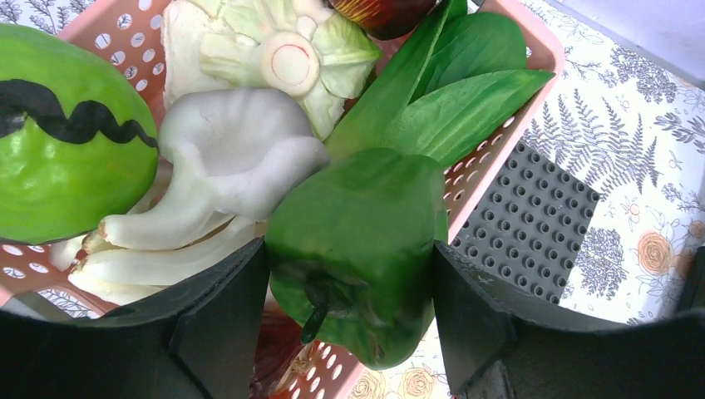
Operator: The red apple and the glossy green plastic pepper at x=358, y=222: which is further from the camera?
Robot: red apple
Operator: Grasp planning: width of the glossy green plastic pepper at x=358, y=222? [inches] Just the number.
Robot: 2.3
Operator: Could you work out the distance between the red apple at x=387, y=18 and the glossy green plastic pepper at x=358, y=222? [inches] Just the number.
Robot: 5.1
